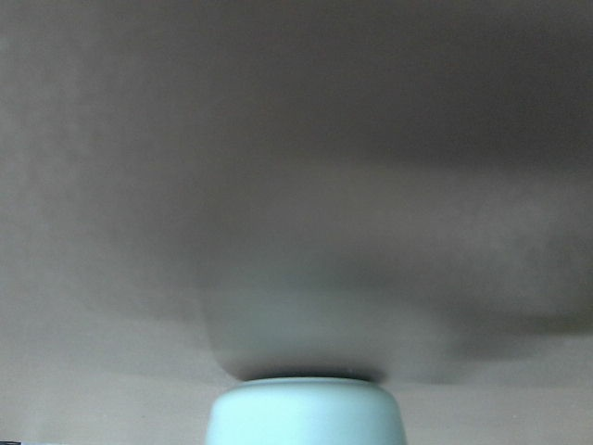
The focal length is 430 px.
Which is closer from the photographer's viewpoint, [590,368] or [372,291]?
[372,291]

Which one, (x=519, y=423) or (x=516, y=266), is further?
(x=519, y=423)

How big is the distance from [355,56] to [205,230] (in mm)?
32

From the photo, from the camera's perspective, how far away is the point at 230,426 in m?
0.126

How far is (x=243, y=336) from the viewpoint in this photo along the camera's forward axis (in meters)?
0.098

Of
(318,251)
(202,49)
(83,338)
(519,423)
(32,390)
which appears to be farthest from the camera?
(519,423)

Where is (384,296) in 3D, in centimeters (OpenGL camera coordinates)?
(1.5, -1.2, -7.5)

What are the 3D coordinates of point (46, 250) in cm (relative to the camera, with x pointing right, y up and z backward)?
(-3.7, -0.4, -6.4)

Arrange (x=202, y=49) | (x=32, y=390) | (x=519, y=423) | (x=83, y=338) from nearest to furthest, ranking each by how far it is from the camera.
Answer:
(x=202, y=49), (x=83, y=338), (x=32, y=390), (x=519, y=423)

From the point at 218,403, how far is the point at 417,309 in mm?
83

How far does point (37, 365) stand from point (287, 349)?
0.080 metres

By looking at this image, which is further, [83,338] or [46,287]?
[83,338]

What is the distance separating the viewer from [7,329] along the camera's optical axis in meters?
0.098

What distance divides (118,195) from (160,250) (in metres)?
0.014

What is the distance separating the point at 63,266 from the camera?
68 millimetres

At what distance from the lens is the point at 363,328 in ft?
0.296

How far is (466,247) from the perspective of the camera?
0.193 ft

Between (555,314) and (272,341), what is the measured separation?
58 millimetres

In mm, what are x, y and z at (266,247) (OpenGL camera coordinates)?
(-4, -3, -61)

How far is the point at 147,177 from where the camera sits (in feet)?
0.156

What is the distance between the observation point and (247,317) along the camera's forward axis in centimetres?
8.6

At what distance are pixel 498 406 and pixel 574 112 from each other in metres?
0.162

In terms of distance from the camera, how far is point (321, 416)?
4.66 inches
